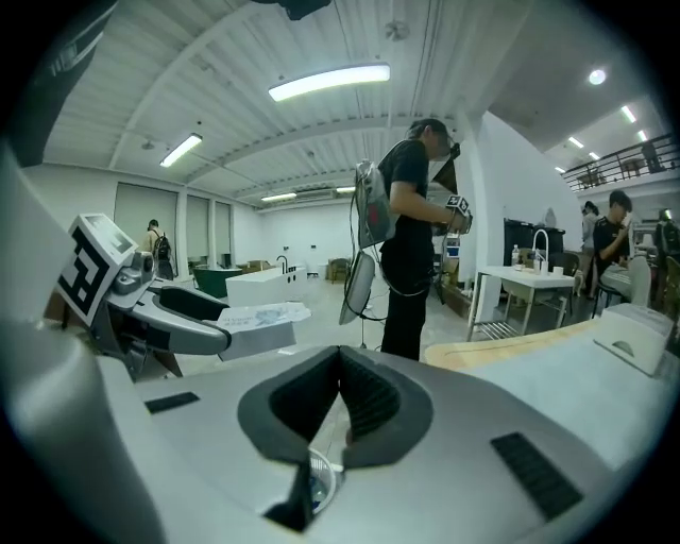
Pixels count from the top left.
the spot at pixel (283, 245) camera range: 204.3 in.
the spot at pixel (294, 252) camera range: 203.0 in.
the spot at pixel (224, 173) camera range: 115.6 in.
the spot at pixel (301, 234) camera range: 197.9 in.
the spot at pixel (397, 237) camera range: 26.4 in.
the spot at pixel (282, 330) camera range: 6.7 in.
